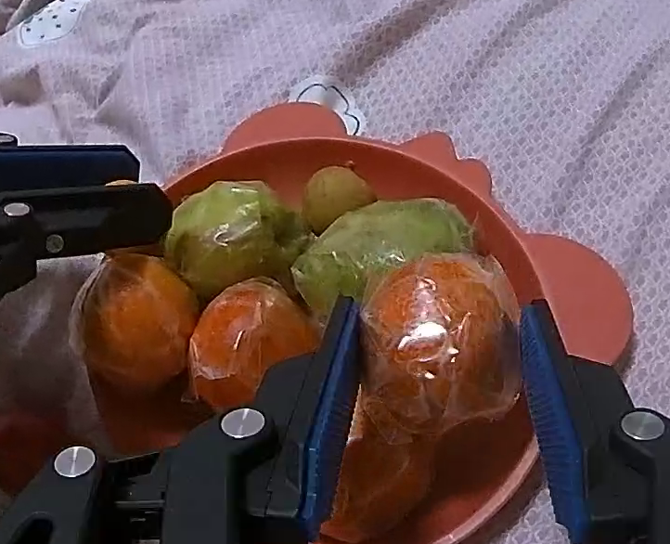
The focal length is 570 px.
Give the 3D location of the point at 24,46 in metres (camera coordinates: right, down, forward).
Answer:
(-0.208, -0.132, 0.310)

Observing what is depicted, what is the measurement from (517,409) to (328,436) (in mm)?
64

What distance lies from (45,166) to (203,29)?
0.422 feet

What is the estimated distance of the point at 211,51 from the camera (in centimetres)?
25.2

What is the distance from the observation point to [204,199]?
0.176 metres

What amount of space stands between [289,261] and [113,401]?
7.2 cm

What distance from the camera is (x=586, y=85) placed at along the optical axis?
189 mm

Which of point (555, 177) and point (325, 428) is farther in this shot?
point (555, 177)

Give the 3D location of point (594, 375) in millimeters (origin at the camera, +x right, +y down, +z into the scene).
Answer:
(43, 19, 89)

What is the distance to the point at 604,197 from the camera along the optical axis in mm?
167

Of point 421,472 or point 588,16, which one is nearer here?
point 421,472

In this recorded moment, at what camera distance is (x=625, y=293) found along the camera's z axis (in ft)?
0.450

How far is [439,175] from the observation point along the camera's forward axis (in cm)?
17.0

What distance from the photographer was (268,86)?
0.234 m

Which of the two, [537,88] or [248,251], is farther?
[537,88]

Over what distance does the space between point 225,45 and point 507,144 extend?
14.5 centimetres

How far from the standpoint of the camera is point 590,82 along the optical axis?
0.190 meters

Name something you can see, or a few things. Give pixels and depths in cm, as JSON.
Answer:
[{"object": "salmon bowl", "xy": [540, 279], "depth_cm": 14.6}, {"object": "red fruit", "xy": [20, 446], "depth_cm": 16.4}]
